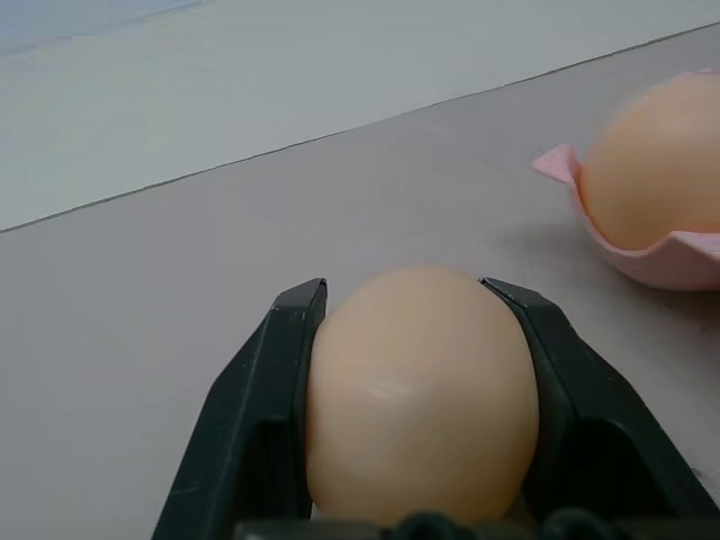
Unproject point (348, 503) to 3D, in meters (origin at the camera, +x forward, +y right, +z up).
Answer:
(0.063, -0.002, -0.033)

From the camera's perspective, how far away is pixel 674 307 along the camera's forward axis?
0.341 feet

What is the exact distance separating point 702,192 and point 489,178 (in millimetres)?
73

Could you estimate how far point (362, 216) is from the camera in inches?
5.60

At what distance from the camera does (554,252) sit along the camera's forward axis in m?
0.118

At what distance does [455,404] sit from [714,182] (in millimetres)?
61

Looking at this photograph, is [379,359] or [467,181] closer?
[379,359]

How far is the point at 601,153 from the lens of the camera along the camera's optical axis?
0.306 feet

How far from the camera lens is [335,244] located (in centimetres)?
13.4

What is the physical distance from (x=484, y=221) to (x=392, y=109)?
89 millimetres

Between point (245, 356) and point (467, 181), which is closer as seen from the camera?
point (245, 356)

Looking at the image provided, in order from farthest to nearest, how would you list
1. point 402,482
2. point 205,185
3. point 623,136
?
point 205,185
point 623,136
point 402,482

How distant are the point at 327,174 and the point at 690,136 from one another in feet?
0.367

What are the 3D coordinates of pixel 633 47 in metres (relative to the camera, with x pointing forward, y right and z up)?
(0.205, 0.129, 0.106)

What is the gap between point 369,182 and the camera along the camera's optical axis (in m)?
0.156

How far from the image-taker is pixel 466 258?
0.121m

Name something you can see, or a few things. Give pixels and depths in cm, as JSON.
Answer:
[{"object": "pale orange-tan loose egg", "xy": [419, 394], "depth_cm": 6.2}]

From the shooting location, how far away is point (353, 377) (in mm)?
65
